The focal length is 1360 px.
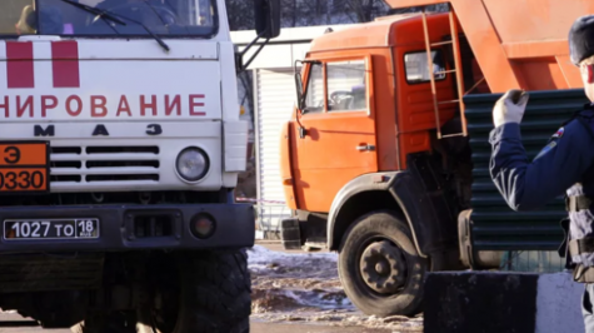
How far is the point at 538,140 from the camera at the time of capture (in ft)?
32.4

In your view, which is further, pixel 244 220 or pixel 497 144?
pixel 244 220

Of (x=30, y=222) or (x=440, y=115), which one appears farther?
(x=440, y=115)

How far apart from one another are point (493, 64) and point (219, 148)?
474 cm

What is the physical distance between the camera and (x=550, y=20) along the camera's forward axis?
11.4 metres

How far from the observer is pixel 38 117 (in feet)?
24.0

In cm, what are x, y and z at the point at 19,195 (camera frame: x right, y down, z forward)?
(-151, 16, 732)

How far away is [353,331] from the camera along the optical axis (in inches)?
446

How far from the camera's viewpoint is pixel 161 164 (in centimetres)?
744

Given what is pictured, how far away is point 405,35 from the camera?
1244 centimetres

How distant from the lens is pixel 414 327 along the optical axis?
11.6 m

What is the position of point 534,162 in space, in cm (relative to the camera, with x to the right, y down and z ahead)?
(73, -1, 423)

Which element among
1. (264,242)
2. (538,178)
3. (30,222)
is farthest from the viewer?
(264,242)

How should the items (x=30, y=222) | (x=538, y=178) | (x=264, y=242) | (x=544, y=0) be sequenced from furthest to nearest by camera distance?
(x=264, y=242), (x=544, y=0), (x=30, y=222), (x=538, y=178)

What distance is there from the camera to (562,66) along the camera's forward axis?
1132 cm

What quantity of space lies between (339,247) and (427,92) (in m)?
1.67

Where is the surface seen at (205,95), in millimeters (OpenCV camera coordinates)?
(-509, -394, 7554)

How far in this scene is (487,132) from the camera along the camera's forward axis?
1008 centimetres

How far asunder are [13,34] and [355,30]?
5820 mm

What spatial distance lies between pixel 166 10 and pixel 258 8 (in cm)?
66

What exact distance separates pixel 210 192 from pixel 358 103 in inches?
210

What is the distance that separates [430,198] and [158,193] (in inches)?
199

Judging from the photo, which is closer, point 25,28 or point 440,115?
point 25,28
